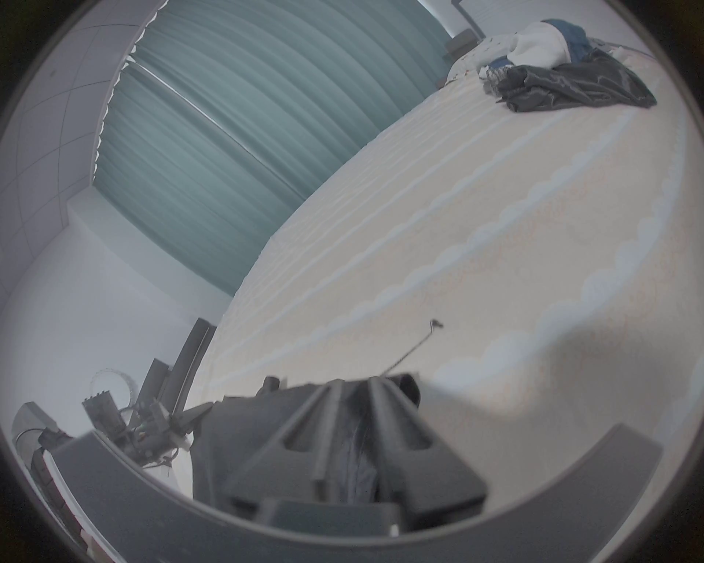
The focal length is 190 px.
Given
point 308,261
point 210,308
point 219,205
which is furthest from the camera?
point 210,308

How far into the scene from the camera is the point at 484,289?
0.10 metres

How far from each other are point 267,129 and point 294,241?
3.948 ft

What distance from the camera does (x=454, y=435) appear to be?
65mm

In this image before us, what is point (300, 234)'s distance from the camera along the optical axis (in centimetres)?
56.3

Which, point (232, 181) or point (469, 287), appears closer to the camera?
point (469, 287)

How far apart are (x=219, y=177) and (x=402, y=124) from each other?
58.36 inches

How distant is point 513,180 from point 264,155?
1.61 m

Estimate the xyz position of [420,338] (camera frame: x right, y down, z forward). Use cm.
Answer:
(4.2, 3.4, 10.9)

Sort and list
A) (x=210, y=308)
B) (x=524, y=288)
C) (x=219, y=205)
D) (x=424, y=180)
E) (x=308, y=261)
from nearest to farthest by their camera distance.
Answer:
1. (x=524, y=288)
2. (x=424, y=180)
3. (x=308, y=261)
4. (x=219, y=205)
5. (x=210, y=308)

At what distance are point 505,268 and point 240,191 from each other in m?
1.81

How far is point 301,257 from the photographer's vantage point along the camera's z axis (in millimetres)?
390

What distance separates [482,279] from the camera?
0.10 m

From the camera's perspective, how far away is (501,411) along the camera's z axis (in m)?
0.06

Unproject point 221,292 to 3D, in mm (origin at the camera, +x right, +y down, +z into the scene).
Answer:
(-1631, 135, 2102)

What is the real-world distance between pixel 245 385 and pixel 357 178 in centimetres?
53.0

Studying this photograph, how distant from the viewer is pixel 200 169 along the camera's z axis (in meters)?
1.20

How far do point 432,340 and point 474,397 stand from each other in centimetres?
3.9

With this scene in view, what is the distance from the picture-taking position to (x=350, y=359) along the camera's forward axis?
5.40 inches

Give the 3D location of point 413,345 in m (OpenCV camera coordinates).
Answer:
(0.038, 0.038, 0.109)

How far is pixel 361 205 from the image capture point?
1.056 ft

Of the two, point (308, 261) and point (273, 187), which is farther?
point (273, 187)

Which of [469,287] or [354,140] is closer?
[469,287]
